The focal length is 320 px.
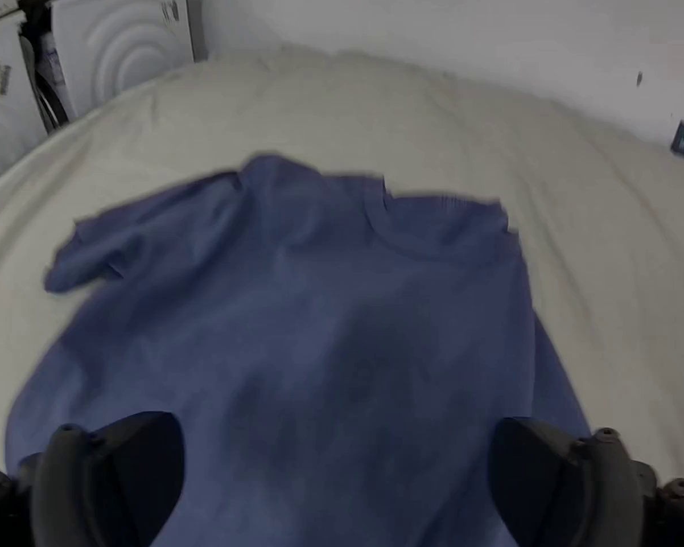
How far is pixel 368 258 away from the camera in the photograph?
0.800ft

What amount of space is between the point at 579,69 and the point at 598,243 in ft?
2.861

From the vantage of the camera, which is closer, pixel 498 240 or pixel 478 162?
pixel 498 240

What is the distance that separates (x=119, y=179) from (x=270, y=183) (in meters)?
0.226

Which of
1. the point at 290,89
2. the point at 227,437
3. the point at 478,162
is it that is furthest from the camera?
the point at 290,89

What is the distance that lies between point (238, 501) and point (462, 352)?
0.156 metres

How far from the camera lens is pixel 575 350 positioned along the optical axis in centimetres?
19.4

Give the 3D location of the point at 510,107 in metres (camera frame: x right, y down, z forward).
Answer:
(0.361, -0.352, 0.572)

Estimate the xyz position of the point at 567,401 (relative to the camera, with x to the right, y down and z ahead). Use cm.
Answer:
(14.7, 8.4, 16.9)

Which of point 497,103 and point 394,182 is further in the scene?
point 497,103

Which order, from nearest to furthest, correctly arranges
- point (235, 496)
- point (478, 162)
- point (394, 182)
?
point (235, 496), point (394, 182), point (478, 162)

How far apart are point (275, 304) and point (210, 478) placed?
0.375ft

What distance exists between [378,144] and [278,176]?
0.526ft

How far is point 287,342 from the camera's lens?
7.49 inches

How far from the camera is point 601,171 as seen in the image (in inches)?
15.70

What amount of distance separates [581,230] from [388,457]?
11.91 inches

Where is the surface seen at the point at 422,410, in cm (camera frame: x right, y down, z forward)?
(4.5, 7.7, 16.8)

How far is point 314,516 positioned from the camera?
13.0 centimetres

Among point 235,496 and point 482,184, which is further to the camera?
point 482,184

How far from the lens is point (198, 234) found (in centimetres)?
24.1

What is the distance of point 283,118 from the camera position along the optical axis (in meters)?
0.436

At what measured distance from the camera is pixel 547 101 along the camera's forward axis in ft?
2.292

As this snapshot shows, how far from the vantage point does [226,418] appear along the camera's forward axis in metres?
0.161
